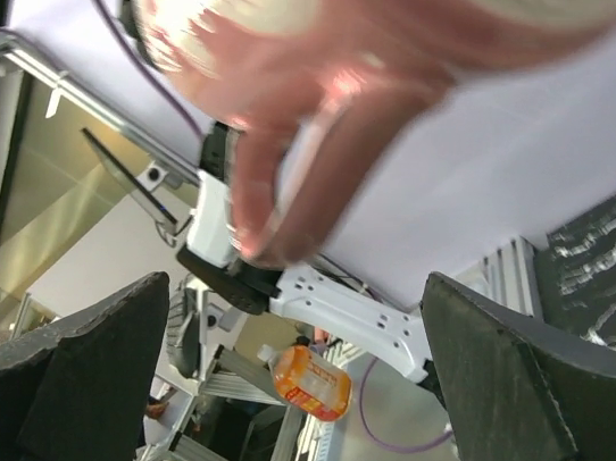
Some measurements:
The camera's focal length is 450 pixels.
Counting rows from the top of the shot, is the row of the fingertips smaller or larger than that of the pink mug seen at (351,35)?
larger

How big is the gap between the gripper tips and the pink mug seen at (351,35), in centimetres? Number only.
9.8

